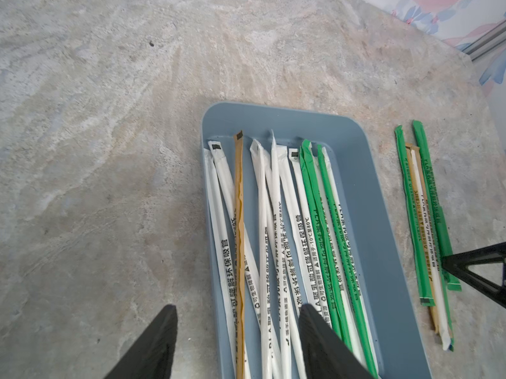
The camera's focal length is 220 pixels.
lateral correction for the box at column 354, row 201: Right
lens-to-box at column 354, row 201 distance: 24.4 cm
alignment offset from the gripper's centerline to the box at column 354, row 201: 12.9 cm to the right, then 3.4 cm down
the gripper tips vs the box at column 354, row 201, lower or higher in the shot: Lower
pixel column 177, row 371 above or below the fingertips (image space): Below
